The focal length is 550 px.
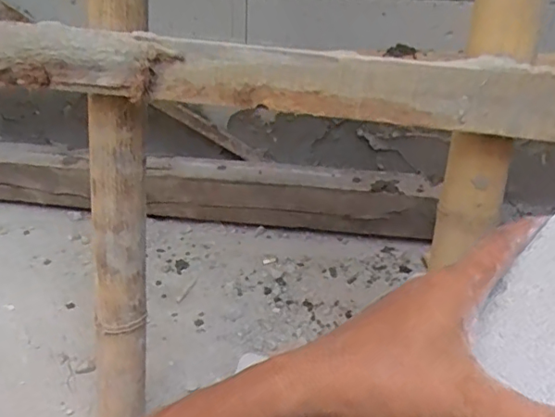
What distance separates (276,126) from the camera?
1315 mm

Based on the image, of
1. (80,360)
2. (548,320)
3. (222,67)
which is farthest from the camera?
(80,360)

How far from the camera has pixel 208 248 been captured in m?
1.170

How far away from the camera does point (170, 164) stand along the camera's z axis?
1.193 metres

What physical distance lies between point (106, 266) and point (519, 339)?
479 mm

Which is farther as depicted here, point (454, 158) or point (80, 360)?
point (80, 360)

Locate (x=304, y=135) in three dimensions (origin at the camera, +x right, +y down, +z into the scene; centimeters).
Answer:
(6.0, -16.7, 131.4)

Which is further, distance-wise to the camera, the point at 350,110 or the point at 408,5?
the point at 408,5

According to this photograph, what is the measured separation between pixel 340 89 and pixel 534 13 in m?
0.190

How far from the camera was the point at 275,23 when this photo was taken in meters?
1.183

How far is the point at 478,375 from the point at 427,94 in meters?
0.334

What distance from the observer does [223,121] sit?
4.292ft

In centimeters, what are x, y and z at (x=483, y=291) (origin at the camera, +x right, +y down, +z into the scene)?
(10.1, 4.2, 28.4)

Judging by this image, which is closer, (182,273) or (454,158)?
(454,158)

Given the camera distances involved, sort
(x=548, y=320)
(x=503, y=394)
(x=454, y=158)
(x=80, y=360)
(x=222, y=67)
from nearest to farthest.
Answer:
(x=503, y=394) < (x=548, y=320) < (x=222, y=67) < (x=454, y=158) < (x=80, y=360)

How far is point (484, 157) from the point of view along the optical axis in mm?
589

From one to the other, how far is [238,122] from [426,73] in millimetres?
829

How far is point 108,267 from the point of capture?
0.638 m

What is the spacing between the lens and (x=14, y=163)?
1.177m

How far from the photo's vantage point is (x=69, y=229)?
1208 millimetres

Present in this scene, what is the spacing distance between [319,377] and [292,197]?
0.919 metres

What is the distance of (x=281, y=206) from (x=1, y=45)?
0.730m

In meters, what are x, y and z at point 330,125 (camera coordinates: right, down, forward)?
(0.117, -0.186, 1.292)
